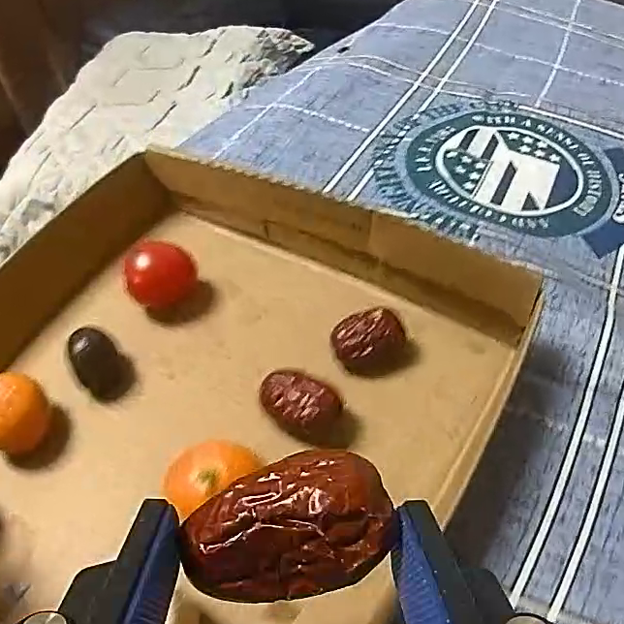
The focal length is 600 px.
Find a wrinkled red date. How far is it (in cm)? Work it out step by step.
Location: (307, 525)
Edge pixels: (184, 568), (388, 496)
Size in pixels = sqrt((388 - 184)^2 + (568 - 496)^2) = 216 px
Real size ≈ 4.2 cm
Distance from the camera = focal length * real size / size in pixels = 600 * 4.2 / 216 = 11.7 cm
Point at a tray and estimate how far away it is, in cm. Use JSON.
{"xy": [285, 258], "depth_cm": 26.7}
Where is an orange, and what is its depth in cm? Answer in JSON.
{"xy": [11, 411], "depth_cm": 20.6}
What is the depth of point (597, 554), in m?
0.172
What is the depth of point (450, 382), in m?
0.219
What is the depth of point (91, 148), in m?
0.693
